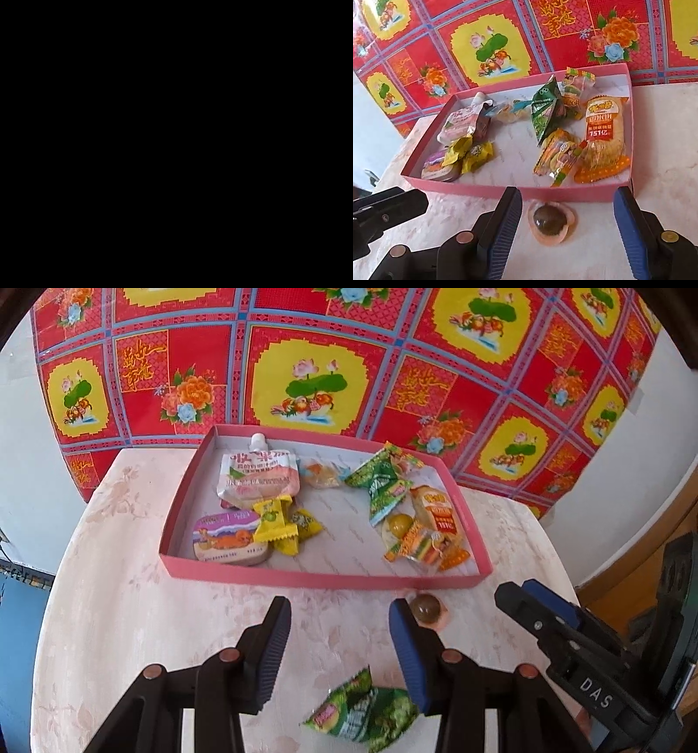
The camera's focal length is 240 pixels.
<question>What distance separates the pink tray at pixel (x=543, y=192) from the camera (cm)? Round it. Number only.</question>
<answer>19</answer>
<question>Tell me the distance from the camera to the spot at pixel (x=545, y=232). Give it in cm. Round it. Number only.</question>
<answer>18</answer>
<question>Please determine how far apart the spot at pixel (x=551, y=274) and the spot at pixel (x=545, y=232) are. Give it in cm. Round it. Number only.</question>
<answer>4</answer>
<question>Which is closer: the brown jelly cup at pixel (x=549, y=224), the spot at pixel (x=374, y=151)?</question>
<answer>brown jelly cup at pixel (x=549, y=224)</answer>
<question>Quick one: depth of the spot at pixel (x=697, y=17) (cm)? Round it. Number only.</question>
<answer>18</answer>
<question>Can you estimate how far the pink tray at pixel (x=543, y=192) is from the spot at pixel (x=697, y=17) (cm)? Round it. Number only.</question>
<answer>24</answer>
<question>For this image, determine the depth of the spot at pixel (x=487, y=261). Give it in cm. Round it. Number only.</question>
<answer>7</answer>
